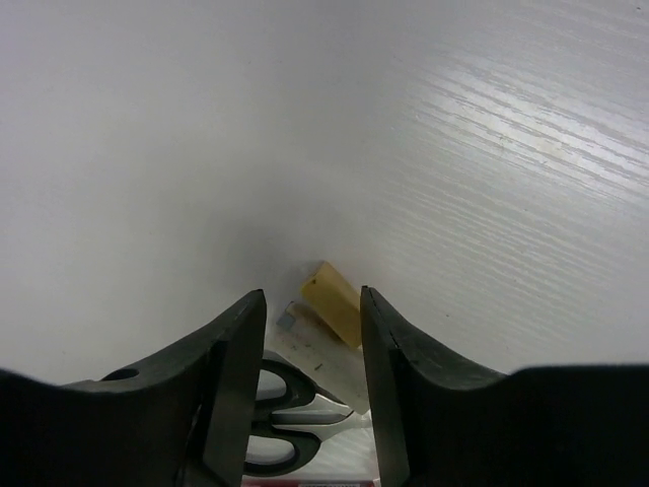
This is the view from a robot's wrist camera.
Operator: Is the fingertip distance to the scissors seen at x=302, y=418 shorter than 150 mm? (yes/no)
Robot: yes
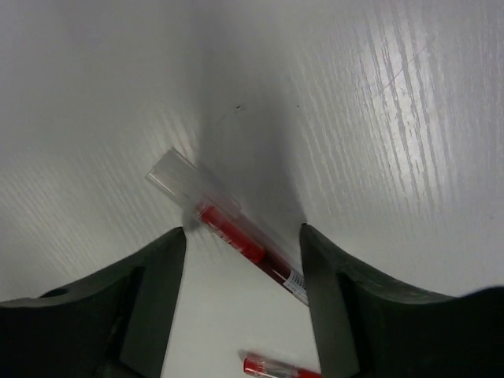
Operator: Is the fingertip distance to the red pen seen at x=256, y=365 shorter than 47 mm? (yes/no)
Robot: no
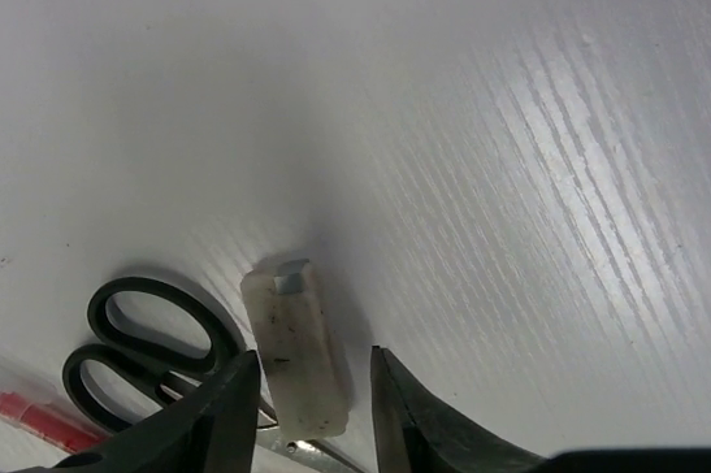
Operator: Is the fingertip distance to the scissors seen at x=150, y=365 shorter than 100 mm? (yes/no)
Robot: yes
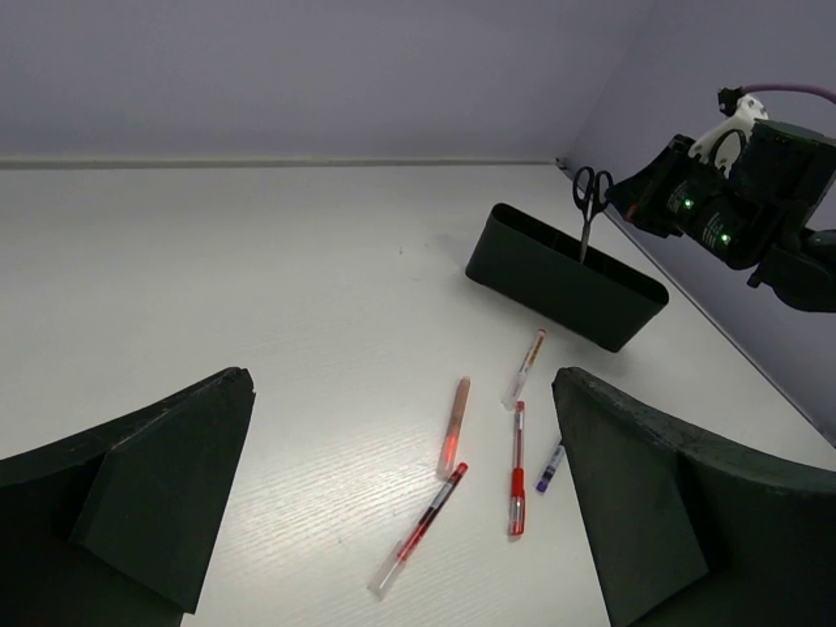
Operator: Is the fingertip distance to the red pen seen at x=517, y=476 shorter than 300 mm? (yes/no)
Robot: no
